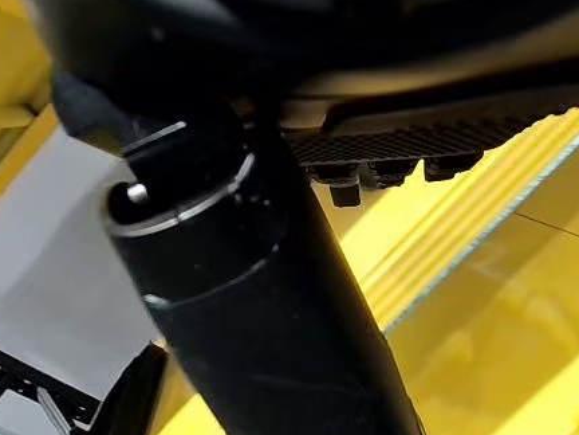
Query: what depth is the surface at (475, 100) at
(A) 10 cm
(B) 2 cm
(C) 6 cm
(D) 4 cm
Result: C
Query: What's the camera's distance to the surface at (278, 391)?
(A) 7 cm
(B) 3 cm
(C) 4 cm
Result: A
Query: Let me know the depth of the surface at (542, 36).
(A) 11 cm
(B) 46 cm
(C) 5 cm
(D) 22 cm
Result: C
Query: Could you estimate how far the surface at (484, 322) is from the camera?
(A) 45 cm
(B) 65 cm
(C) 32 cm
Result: B
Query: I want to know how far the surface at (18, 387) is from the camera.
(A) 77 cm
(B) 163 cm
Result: A
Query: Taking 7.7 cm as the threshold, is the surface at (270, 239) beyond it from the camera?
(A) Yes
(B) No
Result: B
